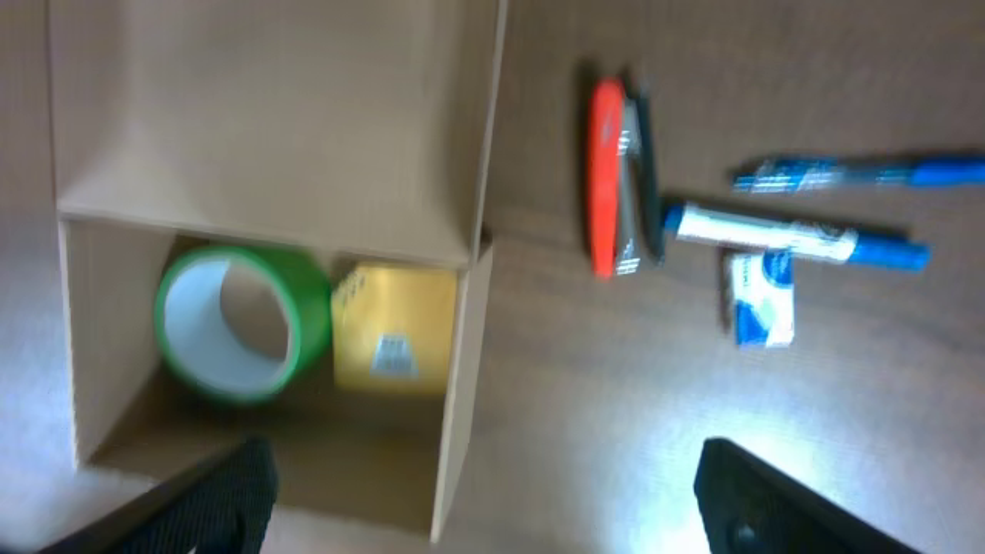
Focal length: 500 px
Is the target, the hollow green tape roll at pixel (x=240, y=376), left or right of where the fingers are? left
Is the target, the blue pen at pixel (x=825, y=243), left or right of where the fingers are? right
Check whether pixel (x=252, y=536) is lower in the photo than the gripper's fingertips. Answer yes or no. yes
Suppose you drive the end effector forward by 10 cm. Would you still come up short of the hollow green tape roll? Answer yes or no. yes
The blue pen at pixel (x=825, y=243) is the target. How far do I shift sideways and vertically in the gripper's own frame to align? right: 18.3 cm; down: 2.6 cm
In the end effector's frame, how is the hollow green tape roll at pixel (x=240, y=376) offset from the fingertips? left: 15.4 cm; down: 11.3 cm; forward: 18.0 cm
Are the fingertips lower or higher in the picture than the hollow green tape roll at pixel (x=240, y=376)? lower
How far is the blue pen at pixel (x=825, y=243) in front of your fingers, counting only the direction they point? approx. 18.3 cm
